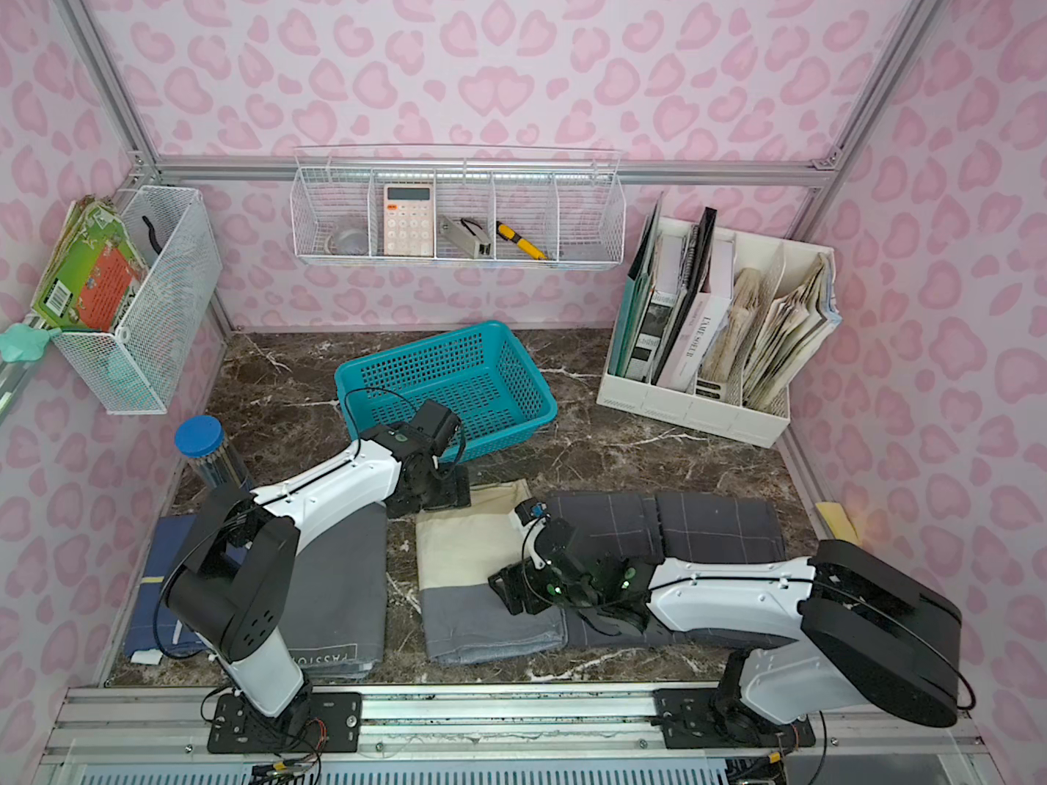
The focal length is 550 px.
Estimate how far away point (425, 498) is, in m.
0.781
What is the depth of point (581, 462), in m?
1.017
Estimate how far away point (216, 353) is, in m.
1.250
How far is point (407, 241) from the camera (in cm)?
97.4
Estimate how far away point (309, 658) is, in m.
0.787
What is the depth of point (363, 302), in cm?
122.3
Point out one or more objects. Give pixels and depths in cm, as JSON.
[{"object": "stack of paper envelopes", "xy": [785, 334], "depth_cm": 94.0}, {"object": "pink white calculator", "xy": [408, 232], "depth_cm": 96.8}, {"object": "green folder", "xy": [636, 293], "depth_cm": 89.3}, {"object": "grey stapler", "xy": [471, 241], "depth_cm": 91.3}, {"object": "pink white book", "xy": [686, 359], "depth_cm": 101.0}, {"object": "white file organizer", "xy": [716, 327], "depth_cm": 94.8}]
